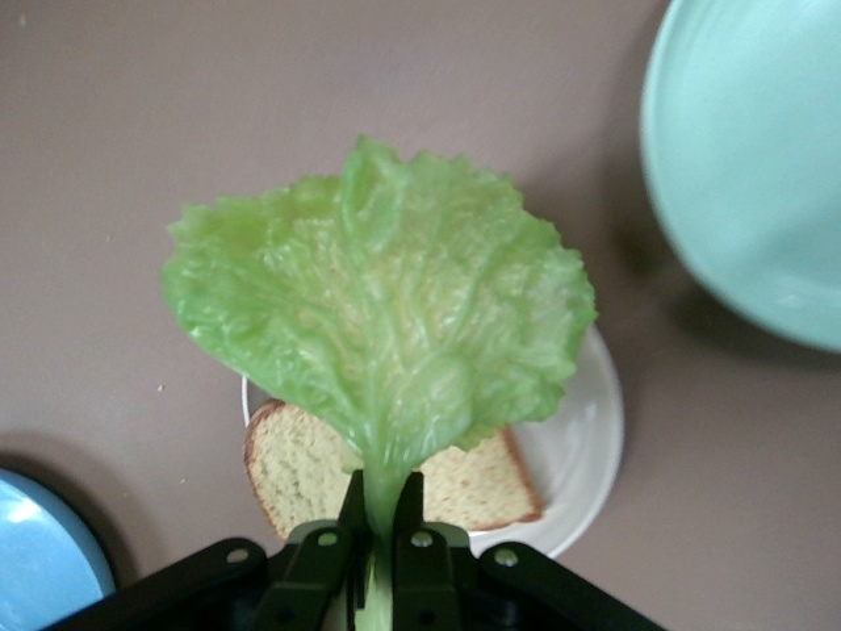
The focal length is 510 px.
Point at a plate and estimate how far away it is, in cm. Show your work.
Pixel: (570, 450)
Opposite edges: (515, 432), (616, 474)
Span in pixels = √((616 − 515)² + (474 − 432)²) = 109 px
Real span ≈ 5.4 cm
Depth = focal length × real span ÷ span in pixels = 510 × 5.4 ÷ 109 = 25.3 cm
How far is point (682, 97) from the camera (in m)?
0.209
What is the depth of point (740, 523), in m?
0.259
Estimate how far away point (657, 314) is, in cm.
24.2
